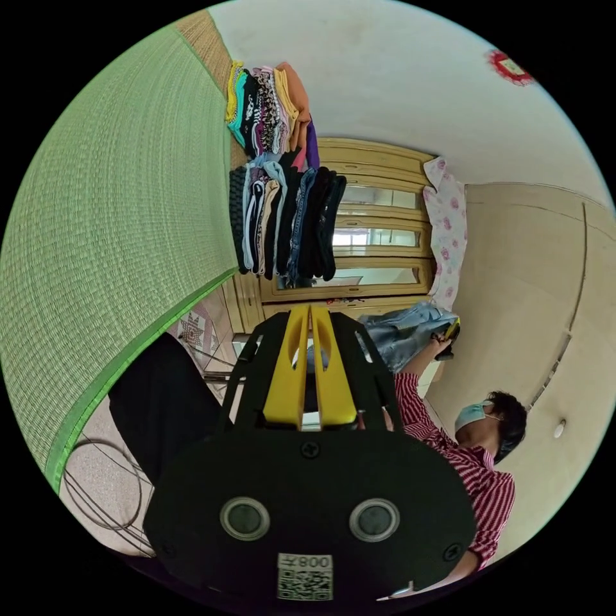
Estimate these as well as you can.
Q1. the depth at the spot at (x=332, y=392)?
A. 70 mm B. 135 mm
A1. A.

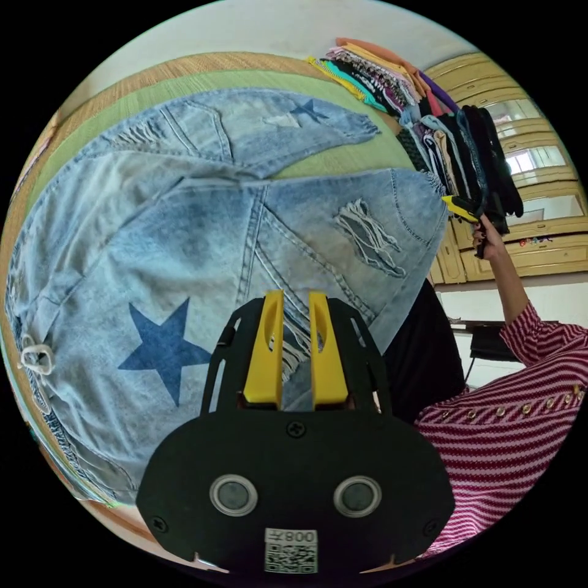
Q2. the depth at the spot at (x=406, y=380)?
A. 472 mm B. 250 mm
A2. B.

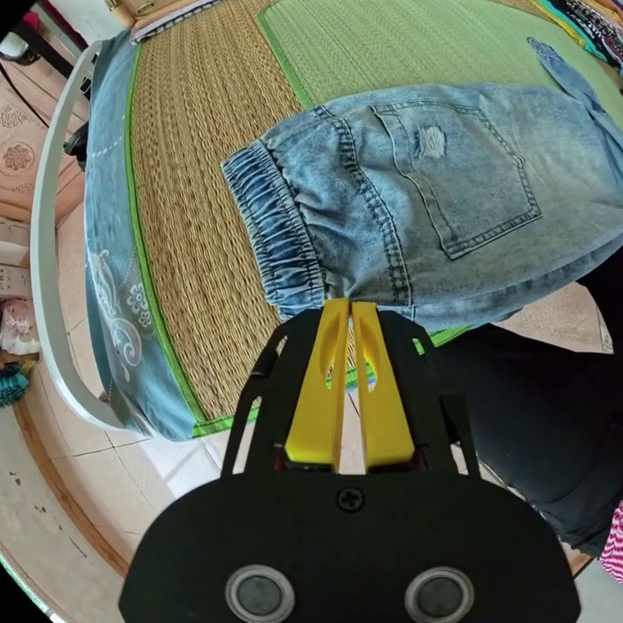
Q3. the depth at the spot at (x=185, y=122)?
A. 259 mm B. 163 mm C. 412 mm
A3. A.

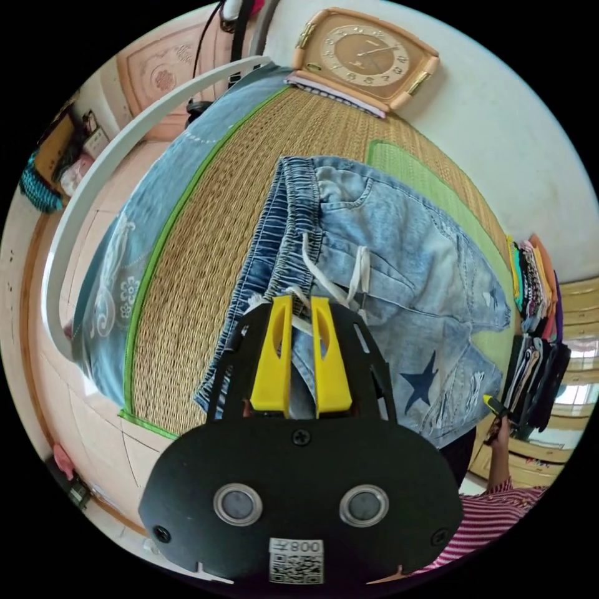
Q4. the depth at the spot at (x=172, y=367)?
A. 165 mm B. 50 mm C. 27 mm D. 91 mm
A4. A.

